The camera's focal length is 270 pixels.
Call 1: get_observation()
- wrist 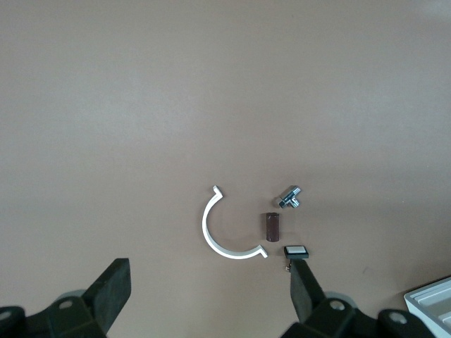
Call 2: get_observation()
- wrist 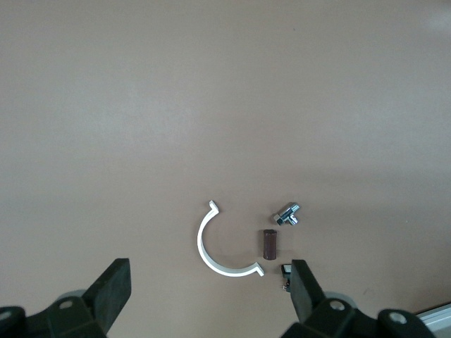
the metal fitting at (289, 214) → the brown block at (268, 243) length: 7.8 cm
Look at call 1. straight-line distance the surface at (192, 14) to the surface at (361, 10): 35.9 cm
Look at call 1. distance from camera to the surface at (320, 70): 59.1 cm
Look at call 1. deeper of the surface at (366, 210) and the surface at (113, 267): The surface at (366, 210)
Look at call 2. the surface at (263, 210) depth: 60.6 cm
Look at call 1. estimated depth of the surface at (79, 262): 64.1 cm
